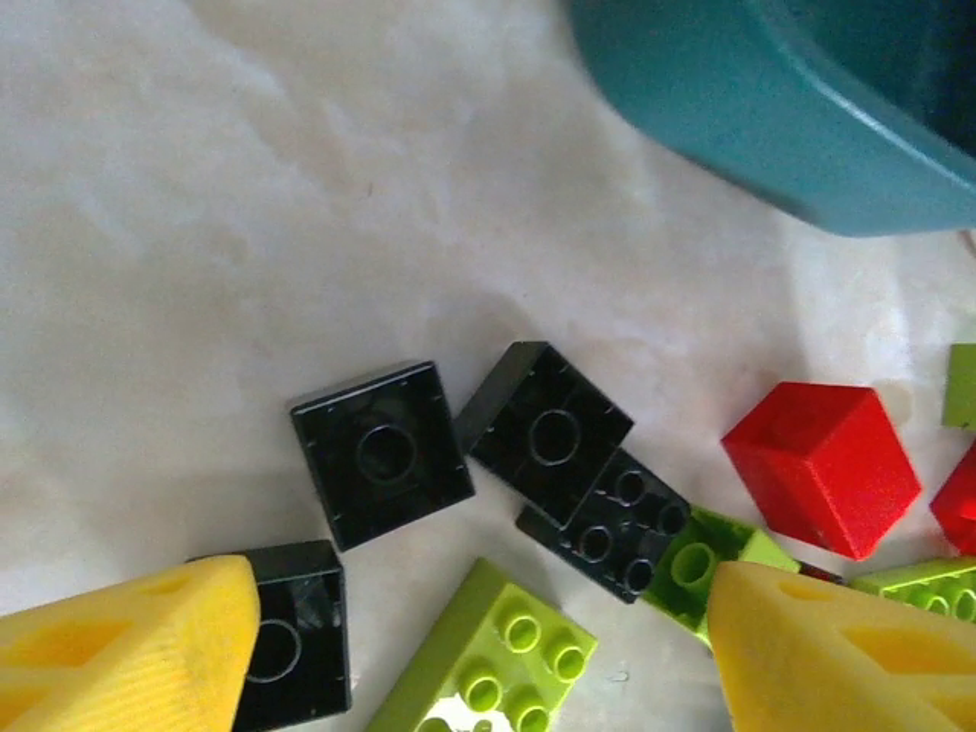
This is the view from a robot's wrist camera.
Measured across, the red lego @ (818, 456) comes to 4.4 cm.
